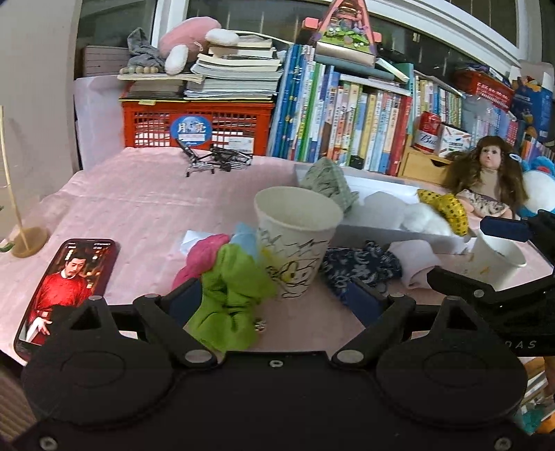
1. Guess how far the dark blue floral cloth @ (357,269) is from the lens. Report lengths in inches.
10in
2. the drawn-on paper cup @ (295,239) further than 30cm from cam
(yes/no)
no
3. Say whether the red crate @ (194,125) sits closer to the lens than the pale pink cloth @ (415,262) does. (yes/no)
no
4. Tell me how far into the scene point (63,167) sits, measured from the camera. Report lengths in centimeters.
36cm
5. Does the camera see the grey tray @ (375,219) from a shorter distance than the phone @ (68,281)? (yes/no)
no
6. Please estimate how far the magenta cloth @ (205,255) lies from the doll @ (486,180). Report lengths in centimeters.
69cm
